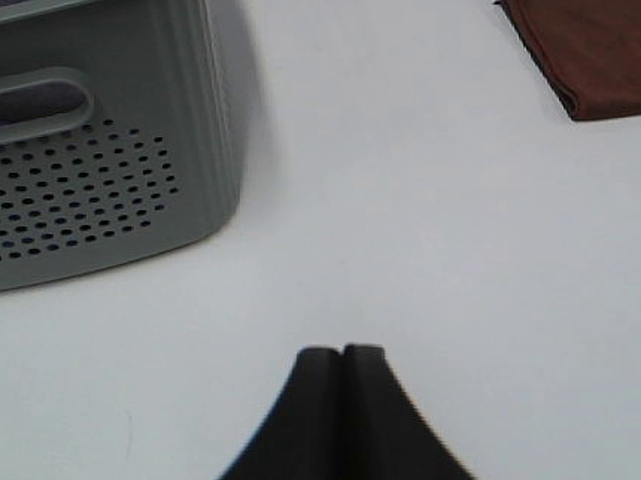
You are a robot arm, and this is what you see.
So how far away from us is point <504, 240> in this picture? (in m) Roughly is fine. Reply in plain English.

The depth of point <504, 240> is 0.41 m.

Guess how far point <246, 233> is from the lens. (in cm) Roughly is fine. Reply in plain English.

From the viewpoint of this photo, point <246, 233> is 43 cm away.

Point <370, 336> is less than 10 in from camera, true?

No

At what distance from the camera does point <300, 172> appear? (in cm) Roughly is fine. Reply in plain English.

The camera is separated from point <300, 172> by 45 cm.

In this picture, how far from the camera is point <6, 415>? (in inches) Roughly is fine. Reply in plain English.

The distance between the lens and point <6, 415> is 15 in.

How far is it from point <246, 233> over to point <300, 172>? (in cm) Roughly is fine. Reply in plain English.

Point <246, 233> and point <300, 172> are 6 cm apart.

